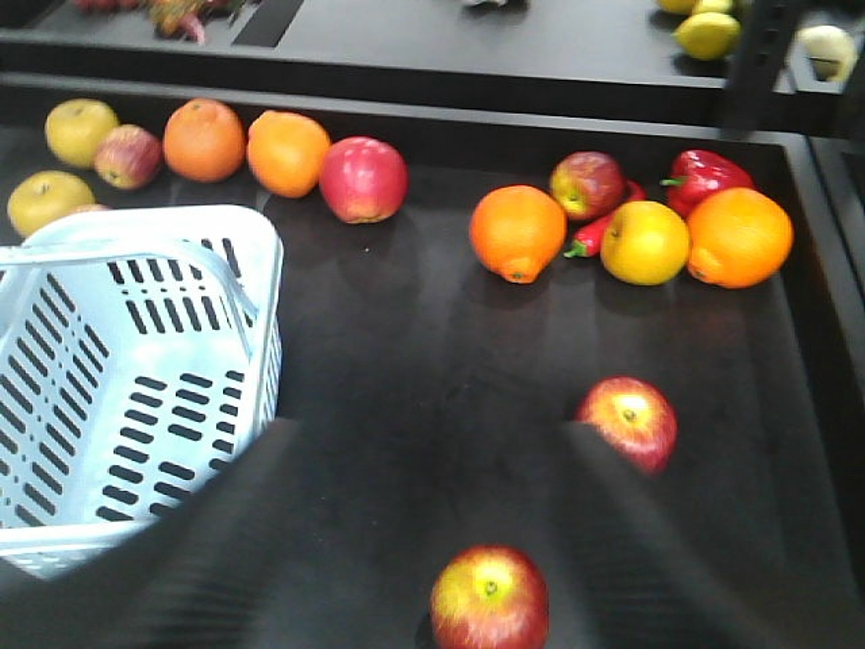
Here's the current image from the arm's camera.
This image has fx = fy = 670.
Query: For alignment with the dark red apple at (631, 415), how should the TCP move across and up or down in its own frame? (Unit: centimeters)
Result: 15.2 centimeters to the right and 18.6 centimeters down
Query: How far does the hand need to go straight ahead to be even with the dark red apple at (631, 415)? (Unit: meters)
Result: roughly 0.329 meters
